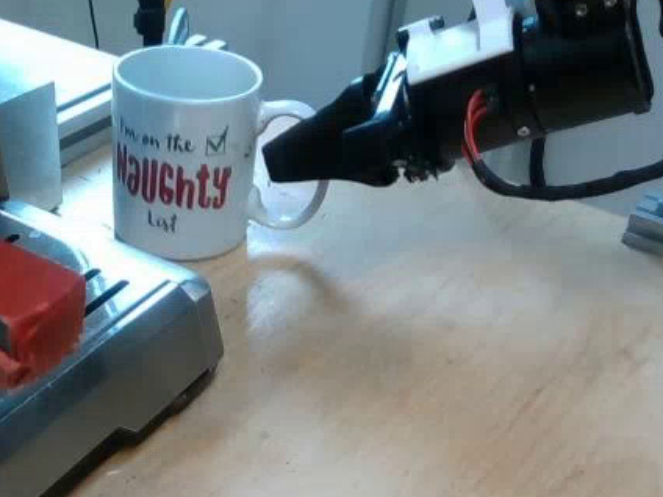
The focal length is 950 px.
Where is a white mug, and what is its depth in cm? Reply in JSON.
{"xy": [183, 146], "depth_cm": 49.1}
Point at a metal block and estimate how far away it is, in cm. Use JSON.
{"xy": [30, 138], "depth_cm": 53.6}
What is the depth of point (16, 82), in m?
0.526
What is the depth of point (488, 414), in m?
0.450
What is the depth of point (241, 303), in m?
0.511
